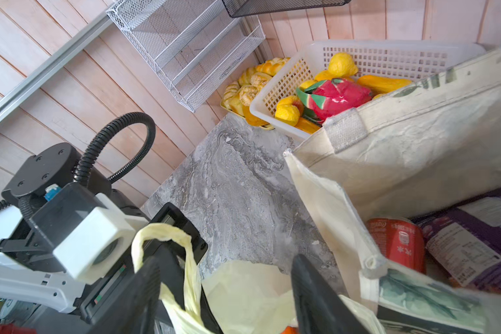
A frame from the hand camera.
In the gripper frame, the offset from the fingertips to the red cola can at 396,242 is 9.2 in to the right, 6.1 in down and 5.5 in forward.
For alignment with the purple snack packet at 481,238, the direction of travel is right.
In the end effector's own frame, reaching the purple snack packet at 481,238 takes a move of 11.9 in to the right, 4.8 in down and 4.6 in forward.
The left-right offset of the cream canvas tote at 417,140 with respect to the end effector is 8.0 in to the right.
